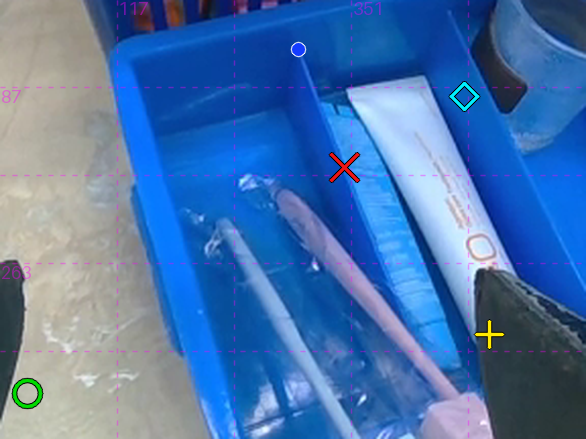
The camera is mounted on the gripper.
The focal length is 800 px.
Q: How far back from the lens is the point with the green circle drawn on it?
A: 14.6 inches, roughly.
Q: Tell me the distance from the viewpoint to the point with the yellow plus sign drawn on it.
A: Estimated at 5.4 inches.
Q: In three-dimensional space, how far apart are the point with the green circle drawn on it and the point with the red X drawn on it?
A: They're about 7.1 inches apart.
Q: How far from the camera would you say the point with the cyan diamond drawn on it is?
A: It's 15.9 inches away.
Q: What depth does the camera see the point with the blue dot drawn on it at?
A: Roughly 15.0 inches from the viewpoint.
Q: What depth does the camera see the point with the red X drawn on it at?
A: The depth is 14.4 inches.
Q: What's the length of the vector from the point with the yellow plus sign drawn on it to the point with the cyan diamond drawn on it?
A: My estimate is 11.2 inches.
